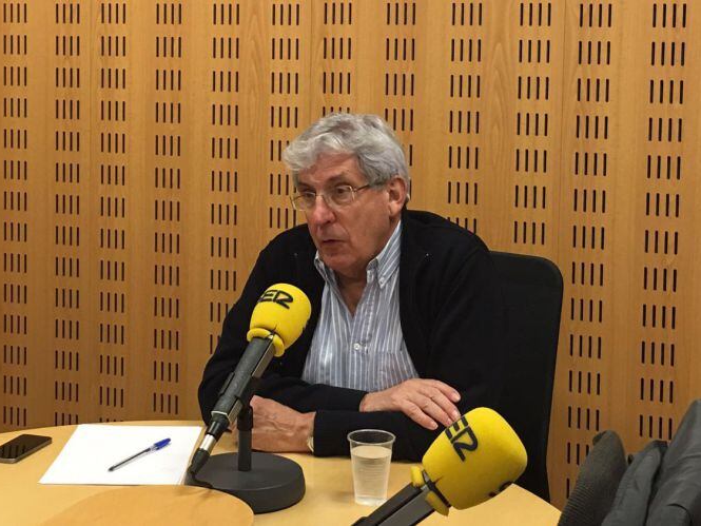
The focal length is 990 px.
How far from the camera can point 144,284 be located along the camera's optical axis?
3.80m

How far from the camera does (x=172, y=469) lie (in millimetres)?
2005

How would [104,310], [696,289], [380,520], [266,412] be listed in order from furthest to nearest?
1. [104,310]
2. [696,289]
3. [266,412]
4. [380,520]

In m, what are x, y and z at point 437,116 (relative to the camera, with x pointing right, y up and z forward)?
(0.31, 0.51, 3.46)

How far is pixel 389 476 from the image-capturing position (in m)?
2.04

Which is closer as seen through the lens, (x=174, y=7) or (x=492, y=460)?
(x=492, y=460)

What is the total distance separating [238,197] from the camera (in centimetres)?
367

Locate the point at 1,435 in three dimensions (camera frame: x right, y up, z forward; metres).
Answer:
(-0.79, -0.39, 2.25)

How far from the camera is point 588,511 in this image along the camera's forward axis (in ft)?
3.58

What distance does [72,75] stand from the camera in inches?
151

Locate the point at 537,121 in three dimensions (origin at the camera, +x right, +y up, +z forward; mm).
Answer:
(640, 484, 3376)

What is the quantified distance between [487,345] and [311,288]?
1.69 ft

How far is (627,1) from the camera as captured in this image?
129 inches

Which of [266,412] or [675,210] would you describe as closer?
[266,412]

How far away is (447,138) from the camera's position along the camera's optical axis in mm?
3458

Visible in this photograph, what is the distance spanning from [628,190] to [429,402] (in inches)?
56.7

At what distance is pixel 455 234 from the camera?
2.65 meters

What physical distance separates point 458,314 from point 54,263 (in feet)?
6.74

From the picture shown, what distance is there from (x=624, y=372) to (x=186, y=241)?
167 centimetres

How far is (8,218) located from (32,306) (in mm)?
362

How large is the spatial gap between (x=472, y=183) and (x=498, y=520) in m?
1.82

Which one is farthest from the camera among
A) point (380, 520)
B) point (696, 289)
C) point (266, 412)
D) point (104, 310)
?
point (104, 310)

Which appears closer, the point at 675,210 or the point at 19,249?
the point at 675,210
